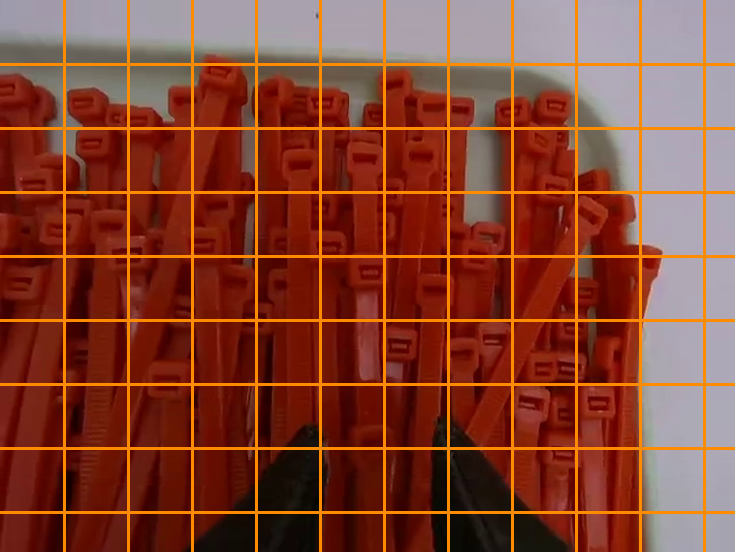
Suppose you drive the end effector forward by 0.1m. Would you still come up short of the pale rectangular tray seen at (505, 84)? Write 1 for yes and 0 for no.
0
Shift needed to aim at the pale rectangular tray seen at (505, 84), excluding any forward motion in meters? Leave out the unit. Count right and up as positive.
(0.038, 0.066)
